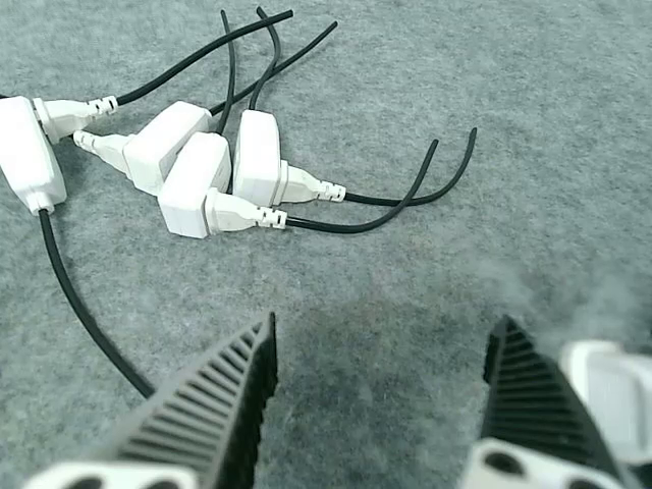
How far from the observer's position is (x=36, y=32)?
27.0 centimetres

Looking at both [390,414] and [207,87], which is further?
[207,87]

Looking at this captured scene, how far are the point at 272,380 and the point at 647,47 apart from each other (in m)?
0.370

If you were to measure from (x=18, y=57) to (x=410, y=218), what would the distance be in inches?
9.23

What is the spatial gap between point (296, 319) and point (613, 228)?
0.175m

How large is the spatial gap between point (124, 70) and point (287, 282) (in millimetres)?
163

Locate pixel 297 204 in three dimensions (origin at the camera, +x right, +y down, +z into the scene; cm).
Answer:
(-0.9, -2.0, 22.6)

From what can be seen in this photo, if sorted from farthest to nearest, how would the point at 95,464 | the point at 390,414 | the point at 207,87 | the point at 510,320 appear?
the point at 207,87
the point at 390,414
the point at 510,320
the point at 95,464

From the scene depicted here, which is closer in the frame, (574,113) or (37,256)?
(37,256)

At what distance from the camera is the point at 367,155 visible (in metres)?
0.248

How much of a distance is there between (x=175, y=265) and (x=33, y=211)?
6.5cm

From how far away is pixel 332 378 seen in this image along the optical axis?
18.9cm

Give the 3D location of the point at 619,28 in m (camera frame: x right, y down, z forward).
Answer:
(0.224, -0.159, 0.339)

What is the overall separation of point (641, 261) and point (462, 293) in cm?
10.1

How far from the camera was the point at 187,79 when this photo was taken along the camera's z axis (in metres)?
0.265

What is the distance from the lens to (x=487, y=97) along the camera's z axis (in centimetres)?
28.2

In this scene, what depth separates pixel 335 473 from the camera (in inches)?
6.89

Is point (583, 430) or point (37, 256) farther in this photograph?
point (37, 256)

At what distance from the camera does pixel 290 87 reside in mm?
266

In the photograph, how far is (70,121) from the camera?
21.8 centimetres

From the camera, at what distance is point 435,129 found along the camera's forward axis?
0.264 m

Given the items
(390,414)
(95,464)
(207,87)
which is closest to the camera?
(95,464)

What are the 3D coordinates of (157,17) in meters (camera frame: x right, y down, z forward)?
(-0.098, -0.141, 0.288)
